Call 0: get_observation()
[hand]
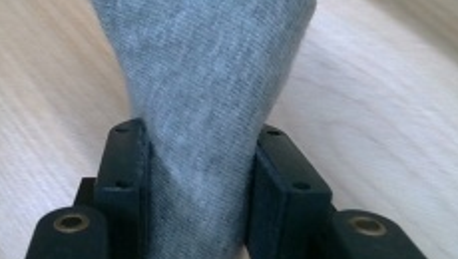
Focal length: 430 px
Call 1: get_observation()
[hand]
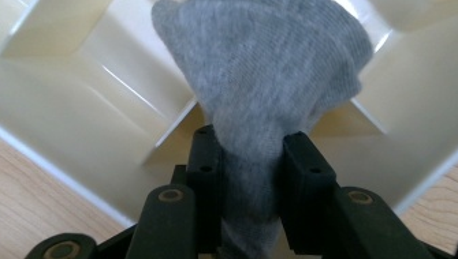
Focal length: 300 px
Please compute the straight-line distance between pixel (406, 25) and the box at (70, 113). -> 5.9 inches
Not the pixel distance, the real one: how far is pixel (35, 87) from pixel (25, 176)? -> 3.3 inches
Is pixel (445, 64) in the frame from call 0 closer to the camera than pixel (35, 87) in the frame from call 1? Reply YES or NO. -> NO
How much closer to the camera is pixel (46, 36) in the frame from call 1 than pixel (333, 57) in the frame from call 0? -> 1.6 inches
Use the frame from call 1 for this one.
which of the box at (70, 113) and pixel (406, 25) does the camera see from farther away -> pixel (406, 25)
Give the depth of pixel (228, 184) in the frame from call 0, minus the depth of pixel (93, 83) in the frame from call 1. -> -1.7 inches
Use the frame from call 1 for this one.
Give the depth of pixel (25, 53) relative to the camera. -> 4.2 inches
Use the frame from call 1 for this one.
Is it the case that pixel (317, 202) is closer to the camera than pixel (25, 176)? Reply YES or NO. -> YES
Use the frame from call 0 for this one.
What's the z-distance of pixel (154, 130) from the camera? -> 3.7 inches
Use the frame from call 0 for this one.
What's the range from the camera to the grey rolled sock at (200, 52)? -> 3.5 inches
